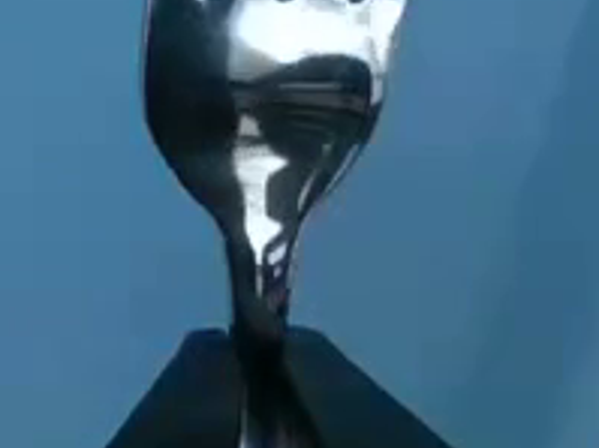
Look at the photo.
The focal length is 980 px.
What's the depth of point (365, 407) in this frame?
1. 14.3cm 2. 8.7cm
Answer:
2
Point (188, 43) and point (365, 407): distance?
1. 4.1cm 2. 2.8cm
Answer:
1
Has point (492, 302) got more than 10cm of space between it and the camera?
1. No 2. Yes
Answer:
2
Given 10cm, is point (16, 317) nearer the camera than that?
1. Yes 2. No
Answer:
2
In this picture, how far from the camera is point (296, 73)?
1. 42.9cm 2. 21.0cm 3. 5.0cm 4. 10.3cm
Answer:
4
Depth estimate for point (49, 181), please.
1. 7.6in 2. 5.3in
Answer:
1
